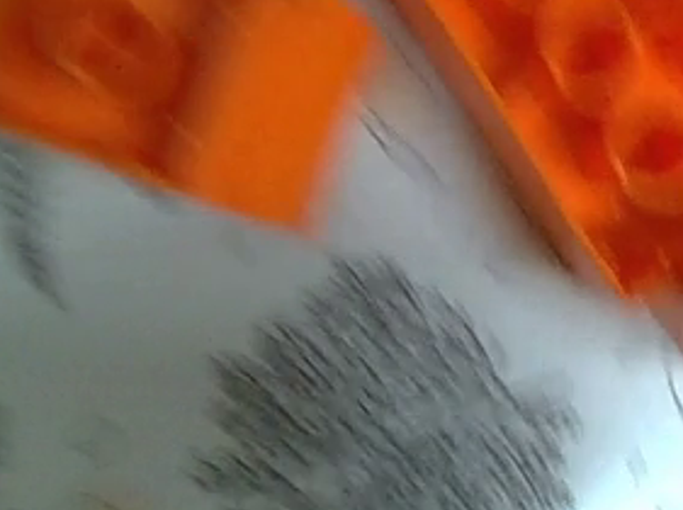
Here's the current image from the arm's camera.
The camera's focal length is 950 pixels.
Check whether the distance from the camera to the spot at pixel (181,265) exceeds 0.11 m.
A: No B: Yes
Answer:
B
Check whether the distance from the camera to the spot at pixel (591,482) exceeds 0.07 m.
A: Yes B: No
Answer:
A
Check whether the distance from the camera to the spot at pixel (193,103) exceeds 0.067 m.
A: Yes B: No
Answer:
A
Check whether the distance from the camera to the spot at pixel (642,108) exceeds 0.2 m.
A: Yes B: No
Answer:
B
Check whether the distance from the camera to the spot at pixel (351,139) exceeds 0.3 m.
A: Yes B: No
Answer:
B
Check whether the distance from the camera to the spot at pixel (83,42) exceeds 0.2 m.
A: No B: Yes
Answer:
A
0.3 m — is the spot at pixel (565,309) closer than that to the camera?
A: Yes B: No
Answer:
A
